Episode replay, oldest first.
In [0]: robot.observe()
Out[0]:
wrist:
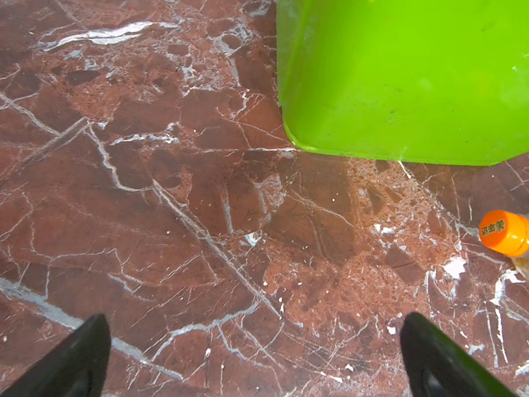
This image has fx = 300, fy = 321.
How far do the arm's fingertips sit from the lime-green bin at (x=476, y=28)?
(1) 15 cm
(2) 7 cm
1
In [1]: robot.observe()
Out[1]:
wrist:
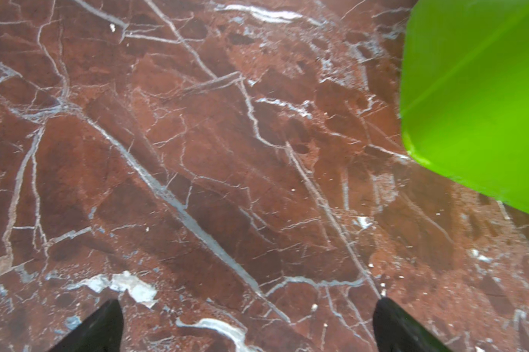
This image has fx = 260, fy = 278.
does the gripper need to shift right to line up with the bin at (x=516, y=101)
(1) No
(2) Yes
2
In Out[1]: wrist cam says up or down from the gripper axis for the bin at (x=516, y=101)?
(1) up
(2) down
1
